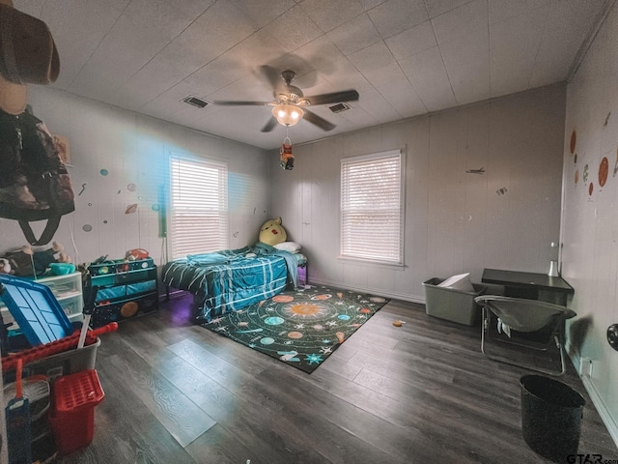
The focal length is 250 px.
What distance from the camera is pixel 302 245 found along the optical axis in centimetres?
471

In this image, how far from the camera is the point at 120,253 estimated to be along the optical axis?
10.4 feet

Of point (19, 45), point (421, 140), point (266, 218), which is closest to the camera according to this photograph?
point (19, 45)

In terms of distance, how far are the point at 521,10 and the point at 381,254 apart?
9.35 feet

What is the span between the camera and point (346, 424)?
1.49m

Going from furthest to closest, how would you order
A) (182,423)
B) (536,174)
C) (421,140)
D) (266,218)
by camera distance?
(266,218) → (421,140) → (536,174) → (182,423)

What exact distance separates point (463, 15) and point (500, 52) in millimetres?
657

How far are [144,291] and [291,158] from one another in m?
2.44

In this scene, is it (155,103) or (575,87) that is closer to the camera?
(575,87)

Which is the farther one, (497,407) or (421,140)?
(421,140)

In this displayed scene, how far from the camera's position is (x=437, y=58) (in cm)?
214

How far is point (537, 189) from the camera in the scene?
271 cm

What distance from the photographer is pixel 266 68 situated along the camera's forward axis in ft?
7.05

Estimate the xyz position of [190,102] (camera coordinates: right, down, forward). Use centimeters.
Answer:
(-141, -154, 296)

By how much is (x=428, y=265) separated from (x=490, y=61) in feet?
7.59

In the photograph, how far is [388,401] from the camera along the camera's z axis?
167 cm

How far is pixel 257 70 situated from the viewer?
2.28 meters

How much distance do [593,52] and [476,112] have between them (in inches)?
45.6

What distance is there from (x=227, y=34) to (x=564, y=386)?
124 inches

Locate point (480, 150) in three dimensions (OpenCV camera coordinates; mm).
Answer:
(2077, -989, 3016)

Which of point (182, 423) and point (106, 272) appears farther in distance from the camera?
point (106, 272)

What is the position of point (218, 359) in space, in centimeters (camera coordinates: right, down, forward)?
(-78, 110, 216)

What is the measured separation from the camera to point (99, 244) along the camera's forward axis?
9.78ft
